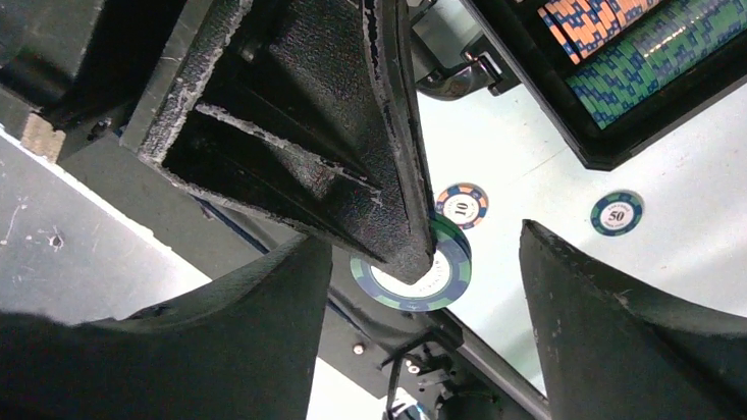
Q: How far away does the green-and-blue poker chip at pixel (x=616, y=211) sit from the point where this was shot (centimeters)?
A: That's 34.9 cm.
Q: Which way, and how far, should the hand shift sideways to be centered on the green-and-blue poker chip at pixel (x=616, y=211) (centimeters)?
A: Should be 15.2 cm right.
